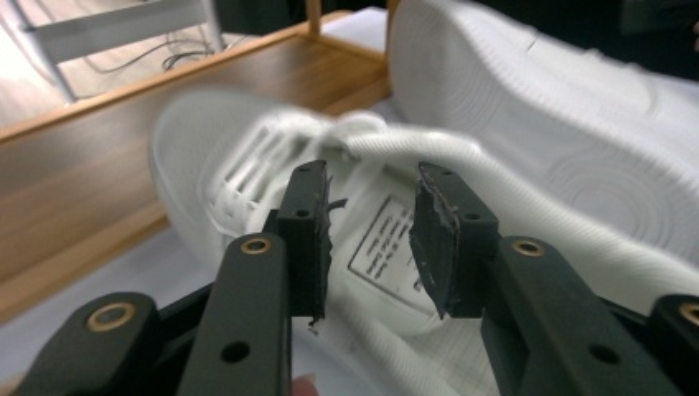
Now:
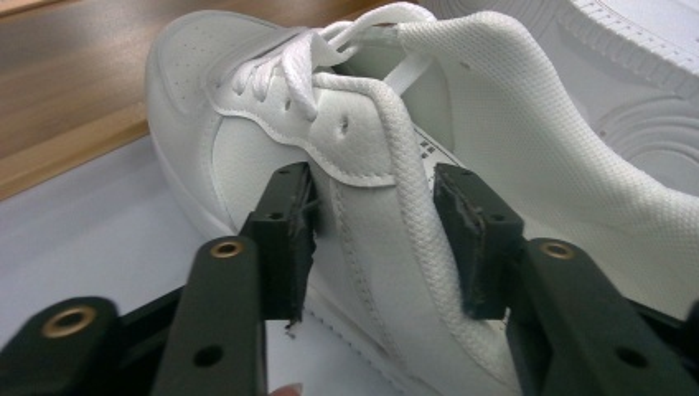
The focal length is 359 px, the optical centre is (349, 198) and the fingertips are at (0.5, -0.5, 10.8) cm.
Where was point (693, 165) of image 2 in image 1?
[620, 198]
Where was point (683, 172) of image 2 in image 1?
[616, 205]
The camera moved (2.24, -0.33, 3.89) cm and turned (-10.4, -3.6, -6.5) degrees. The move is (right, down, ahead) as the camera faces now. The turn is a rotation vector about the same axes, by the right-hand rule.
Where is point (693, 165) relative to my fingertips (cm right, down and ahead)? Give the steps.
In image 1: (620, 198)
Lens distortion: small
Corrected for the turn = (620, 198) rotated by (10.4, 3.6, 6.5) degrees = (662, 165)
Disparity in x = 662 − 693 = -31 px
Pixels from centre = 662 − 349 = 313 px
Depth = (focal length × move right − pixels from centre × move ahead) ÷ disparity = (359 × 2.24 − 313 × 3.89) ÷ (-31) = (804.16 − 1217.57) ÷ (-31) = -413.41 ÷ (-31) = 13.3 cm
Right of the camera ≈ 12.9 cm
Down from the camera ≈ -1.2 cm
Offset = (right, down, depth) − fingertips = (12.9, -1.2, 13.3) − (0.5, -0.5, 10.8) = (12.4, -0.7, 2.5) cm
If I closed now, would that point be between the fingertips? no
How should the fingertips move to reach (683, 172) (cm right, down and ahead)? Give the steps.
In image 1: (616, 205)
Lens distortion: small
Corrected for the turn = (616, 205) rotated by (10.4, 3.6, 6.5) degrees = (655, 172)
Disparity in x = 655 − 683 = -28 px
Pixels from centre = 655 − 349 = 306 px
Depth = (focal length × move right − pixels from centre × move ahead) ÷ disparity = (359 × 2.24 − 306 × 3.89) ÷ (-28) = (804.16 − 1190.34) ÷ (-28) = -386.18 ÷ (-28) = 13.8 cm
Right of the camera ≈ 13.0 cm
Down from the camera ≈ -1.0 cm
Offset = (right, down, depth) − fingertips = (13.0, -1.0, 13.8) − (0.5, -0.5, 10.8) = (12.5, -0.5, 3.0) cm
If I closed now, would that point be between the fingertips? no
